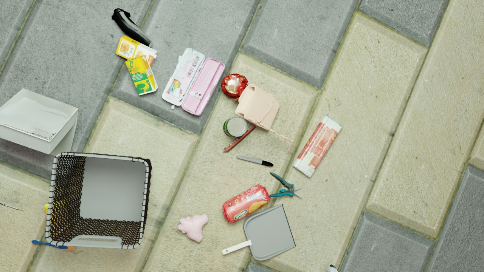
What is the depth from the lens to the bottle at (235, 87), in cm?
117.0
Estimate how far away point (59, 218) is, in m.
1.073
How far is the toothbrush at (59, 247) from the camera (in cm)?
113.0
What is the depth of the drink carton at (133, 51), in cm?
114.4
